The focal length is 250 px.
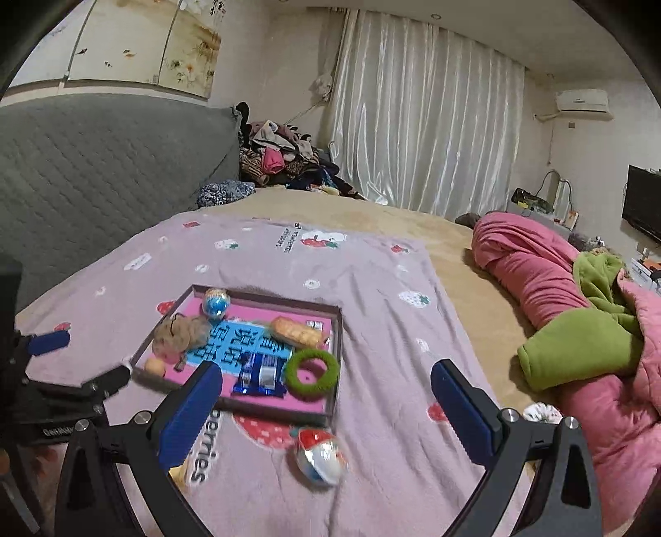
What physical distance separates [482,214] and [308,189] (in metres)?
2.11

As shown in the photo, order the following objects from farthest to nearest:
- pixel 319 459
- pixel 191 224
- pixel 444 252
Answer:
pixel 444 252, pixel 191 224, pixel 319 459

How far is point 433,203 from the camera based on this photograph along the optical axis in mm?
2455

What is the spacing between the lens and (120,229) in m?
0.66

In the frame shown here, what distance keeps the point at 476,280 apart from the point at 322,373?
634mm

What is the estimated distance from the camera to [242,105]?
157.9 cm

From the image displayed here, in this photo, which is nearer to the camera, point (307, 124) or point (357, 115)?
point (357, 115)

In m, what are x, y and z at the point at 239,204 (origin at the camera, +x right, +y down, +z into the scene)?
(-0.441, -0.422, 1.162)

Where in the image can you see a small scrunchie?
(541,413)

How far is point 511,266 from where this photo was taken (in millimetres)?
638

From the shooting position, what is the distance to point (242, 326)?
42.8 centimetres

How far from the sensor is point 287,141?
1761 mm

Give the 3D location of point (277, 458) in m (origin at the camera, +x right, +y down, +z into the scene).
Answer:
(-0.058, 0.193, 0.239)

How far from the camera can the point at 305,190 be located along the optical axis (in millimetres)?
1749

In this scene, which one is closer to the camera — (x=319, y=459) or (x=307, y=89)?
(x=319, y=459)

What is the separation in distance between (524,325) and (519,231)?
0.32 m

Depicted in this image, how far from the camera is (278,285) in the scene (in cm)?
53.9

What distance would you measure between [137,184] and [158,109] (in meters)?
0.40
